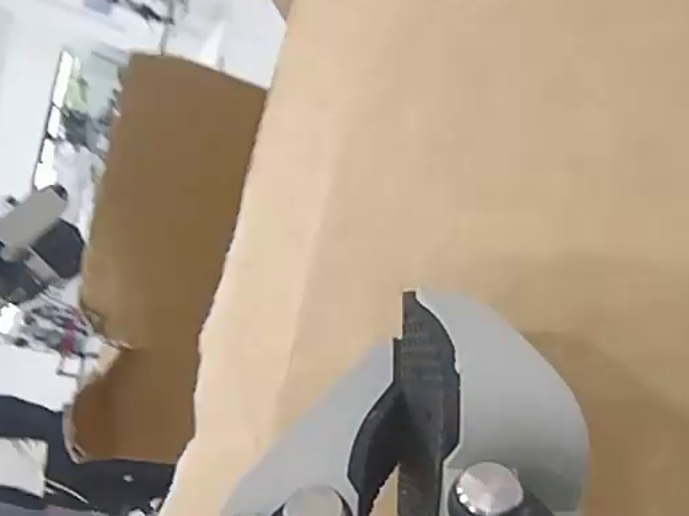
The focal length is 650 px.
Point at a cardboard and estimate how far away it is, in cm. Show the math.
Pixel: (186, 123)
Opposite edges: (113, 456), (198, 65)
Span in the image = √((198 - 113)² + (456 - 65)²) = 400 px
True span ≈ 21.9 cm
Depth = focal length × true span / span in the image = 650 × 21.9 / 400 = 35.6 cm
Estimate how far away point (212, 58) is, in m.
1.915
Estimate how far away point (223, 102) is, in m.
0.338
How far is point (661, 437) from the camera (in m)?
0.131
